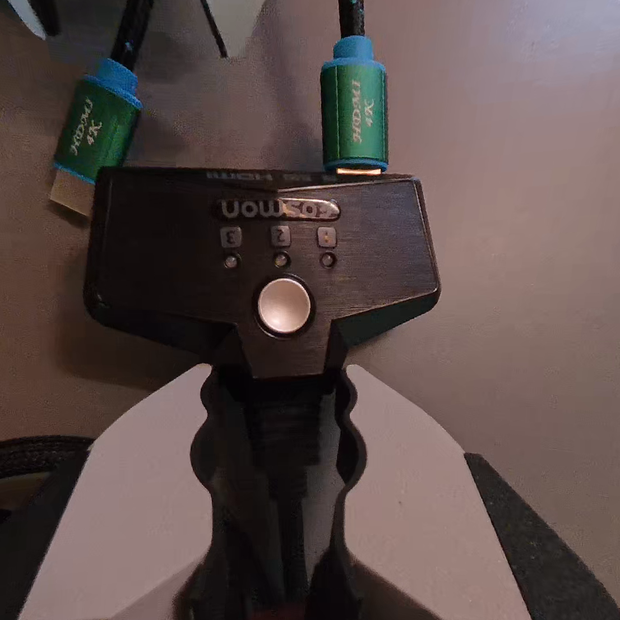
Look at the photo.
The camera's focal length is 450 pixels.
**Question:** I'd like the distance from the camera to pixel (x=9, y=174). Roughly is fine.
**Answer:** 15 centimetres

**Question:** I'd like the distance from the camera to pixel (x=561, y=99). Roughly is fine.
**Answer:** 18 centimetres

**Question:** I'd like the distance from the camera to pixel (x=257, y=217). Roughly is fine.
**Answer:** 13 centimetres

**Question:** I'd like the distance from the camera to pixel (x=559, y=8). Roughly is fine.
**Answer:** 19 centimetres

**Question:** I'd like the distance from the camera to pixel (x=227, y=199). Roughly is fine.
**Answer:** 12 centimetres

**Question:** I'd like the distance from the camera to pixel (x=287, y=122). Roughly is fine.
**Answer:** 17 centimetres

